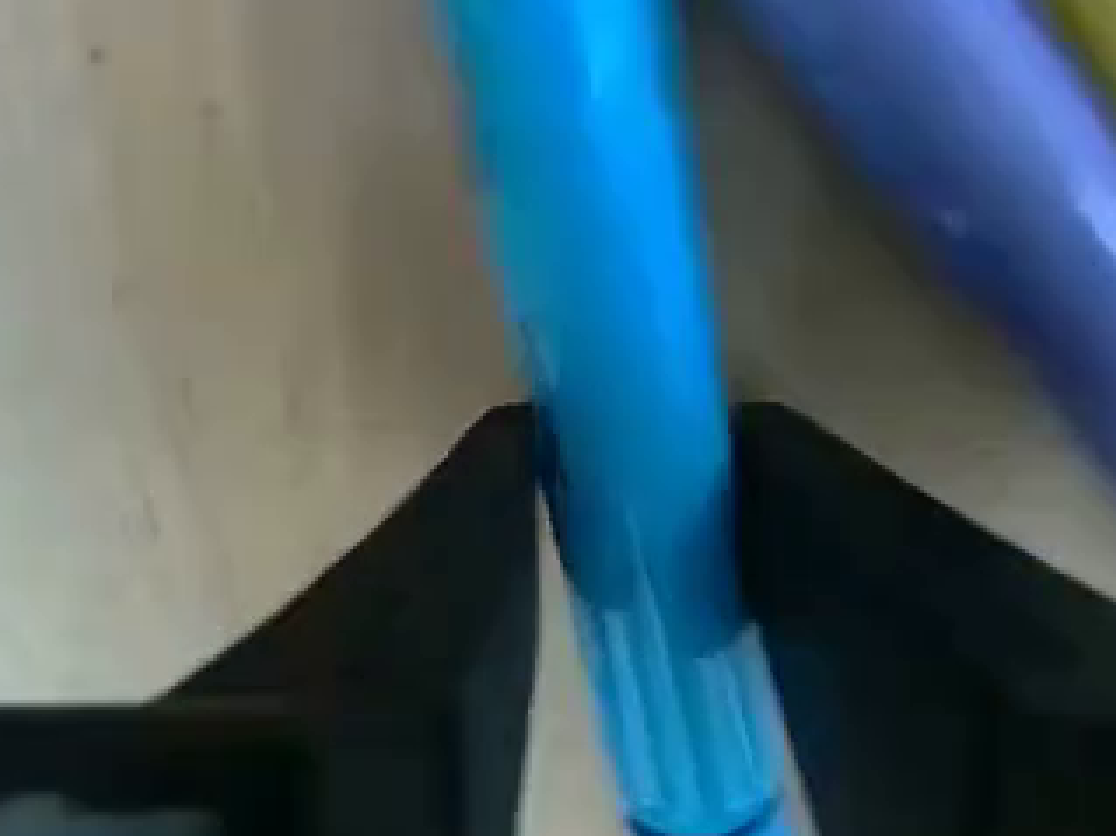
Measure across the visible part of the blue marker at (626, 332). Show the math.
Real span ≈ 1.6 cm
Edges: (518, 352), (711, 318)
Apparent span = √((711 − 518)² + (352 − 318)²) = 196 px
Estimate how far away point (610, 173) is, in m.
0.085
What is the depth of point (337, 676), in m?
0.060
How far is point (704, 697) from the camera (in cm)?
9.5
